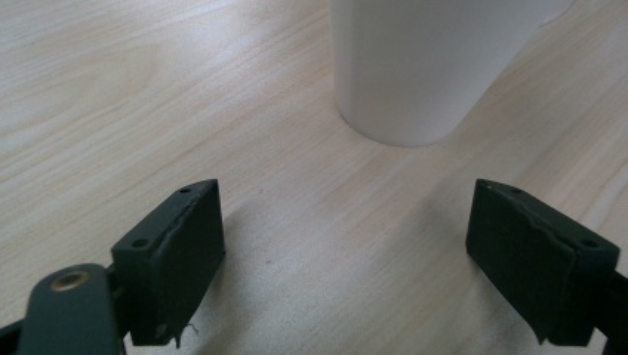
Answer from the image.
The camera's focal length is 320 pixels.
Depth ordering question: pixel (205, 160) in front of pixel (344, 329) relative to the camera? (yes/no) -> No.
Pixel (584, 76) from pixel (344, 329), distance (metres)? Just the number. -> 0.152
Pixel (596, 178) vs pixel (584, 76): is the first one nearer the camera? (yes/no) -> Yes.
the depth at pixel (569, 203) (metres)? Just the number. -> 0.113
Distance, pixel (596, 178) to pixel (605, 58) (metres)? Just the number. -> 0.070
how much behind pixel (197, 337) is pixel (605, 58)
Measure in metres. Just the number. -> 0.054
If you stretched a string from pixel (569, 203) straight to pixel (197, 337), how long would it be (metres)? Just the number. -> 0.132
